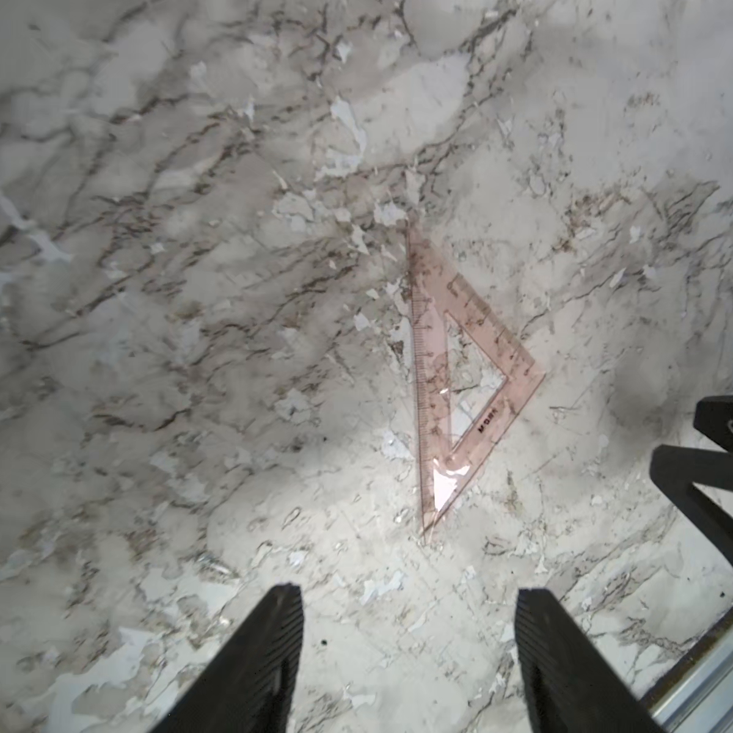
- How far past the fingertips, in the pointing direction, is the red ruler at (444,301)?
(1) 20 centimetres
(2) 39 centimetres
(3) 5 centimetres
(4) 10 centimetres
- (4) 10 centimetres
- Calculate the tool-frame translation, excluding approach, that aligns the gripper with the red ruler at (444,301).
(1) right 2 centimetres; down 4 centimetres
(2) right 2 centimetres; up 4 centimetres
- (2) right 2 centimetres; up 4 centimetres
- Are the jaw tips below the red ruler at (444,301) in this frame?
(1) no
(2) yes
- (2) yes
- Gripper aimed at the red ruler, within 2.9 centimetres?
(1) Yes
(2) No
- (2) No
